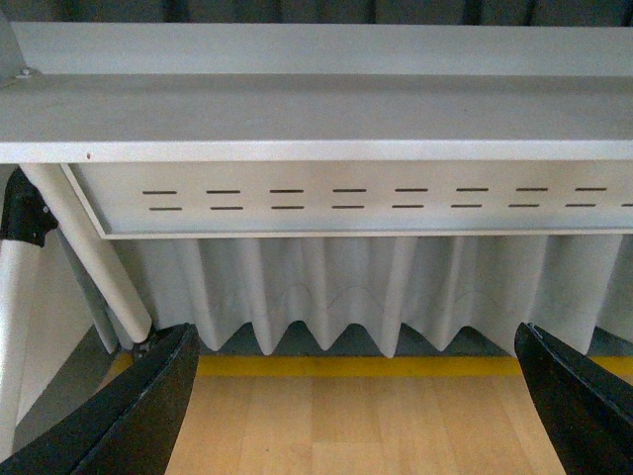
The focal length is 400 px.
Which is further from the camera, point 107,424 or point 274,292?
point 274,292

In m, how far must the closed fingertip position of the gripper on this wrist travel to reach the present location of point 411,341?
0.772

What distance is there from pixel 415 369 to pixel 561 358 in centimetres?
74.4

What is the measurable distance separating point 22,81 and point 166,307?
430mm

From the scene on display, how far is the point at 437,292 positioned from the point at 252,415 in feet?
1.340

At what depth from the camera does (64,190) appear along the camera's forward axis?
48.8 centimetres

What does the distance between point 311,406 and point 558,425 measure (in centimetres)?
69.2

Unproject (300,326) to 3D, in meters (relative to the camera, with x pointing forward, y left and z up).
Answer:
(0.798, 0.032, -0.167)

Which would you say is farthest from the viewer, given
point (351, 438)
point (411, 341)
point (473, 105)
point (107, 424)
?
point (411, 341)

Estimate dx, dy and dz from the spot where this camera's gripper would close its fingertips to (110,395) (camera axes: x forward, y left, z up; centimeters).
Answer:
(-2.9, 4.7, -0.7)

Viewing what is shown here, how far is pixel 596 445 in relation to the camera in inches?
2.89

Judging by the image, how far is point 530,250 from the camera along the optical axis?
664 millimetres

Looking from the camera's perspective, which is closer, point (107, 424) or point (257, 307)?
point (107, 424)

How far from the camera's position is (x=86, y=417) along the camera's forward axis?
2.69 inches

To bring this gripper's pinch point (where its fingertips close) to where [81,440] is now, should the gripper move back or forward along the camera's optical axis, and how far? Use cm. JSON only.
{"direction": "back", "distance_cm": 3.9}

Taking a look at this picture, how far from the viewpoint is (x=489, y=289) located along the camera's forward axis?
2.423ft

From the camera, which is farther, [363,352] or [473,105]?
[363,352]

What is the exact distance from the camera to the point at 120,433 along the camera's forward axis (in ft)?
0.220

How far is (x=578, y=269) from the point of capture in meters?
0.683

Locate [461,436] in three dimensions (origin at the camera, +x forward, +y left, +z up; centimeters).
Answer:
(66.5, -24.7, -32.9)

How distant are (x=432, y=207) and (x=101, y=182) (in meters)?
0.451

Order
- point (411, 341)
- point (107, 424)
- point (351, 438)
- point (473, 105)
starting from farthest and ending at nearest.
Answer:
point (411, 341)
point (351, 438)
point (473, 105)
point (107, 424)

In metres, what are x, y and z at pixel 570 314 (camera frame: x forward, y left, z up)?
(0.695, -0.451, -0.126)

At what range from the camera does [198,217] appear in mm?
561

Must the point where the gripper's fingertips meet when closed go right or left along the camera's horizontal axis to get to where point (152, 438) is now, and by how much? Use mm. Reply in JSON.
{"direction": "left", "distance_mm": 41}

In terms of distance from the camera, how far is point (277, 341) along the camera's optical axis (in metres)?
0.778

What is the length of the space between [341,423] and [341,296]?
0.223m
